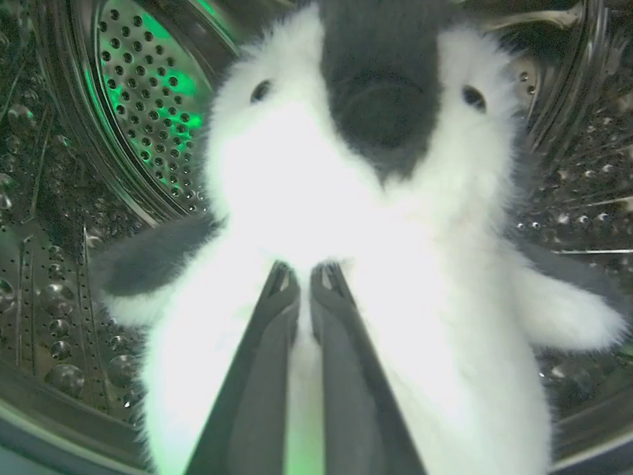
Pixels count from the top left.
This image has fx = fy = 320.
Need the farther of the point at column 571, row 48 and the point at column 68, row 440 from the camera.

point at column 571, row 48

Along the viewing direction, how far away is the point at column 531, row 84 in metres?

0.348

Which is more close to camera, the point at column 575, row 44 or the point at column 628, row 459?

point at column 628, row 459

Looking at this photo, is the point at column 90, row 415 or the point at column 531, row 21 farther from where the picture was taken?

point at column 531, row 21

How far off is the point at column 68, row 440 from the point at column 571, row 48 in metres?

0.494

